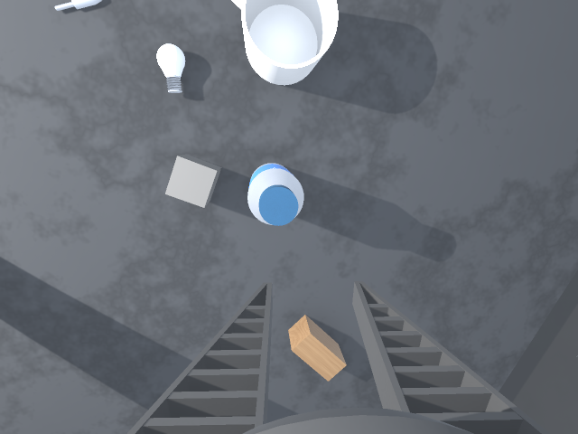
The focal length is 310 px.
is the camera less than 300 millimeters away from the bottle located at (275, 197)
yes
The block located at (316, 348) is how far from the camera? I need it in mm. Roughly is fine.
approx. 363 millimeters
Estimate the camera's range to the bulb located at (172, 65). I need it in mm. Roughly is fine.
approx. 295 millimeters
